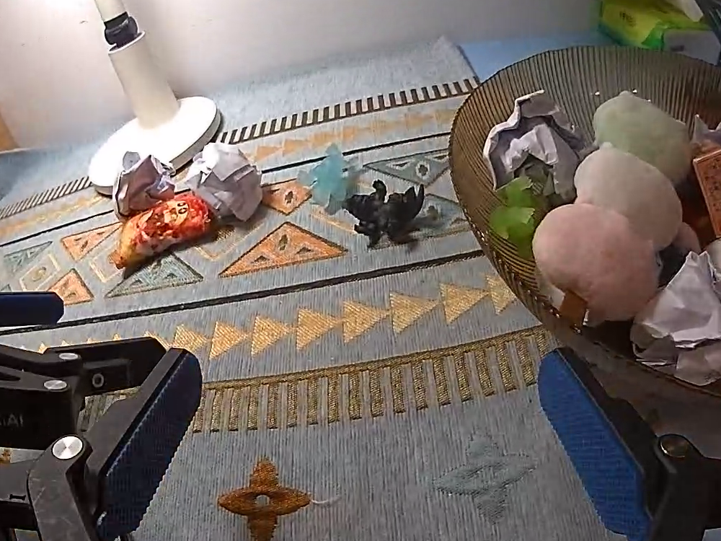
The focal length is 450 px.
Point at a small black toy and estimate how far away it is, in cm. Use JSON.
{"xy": [376, 214], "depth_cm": 27.8}
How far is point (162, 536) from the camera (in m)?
0.16
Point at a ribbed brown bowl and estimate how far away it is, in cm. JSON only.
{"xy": [580, 77], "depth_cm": 27.1}
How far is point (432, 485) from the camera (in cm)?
16.7
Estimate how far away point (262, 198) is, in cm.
33.5
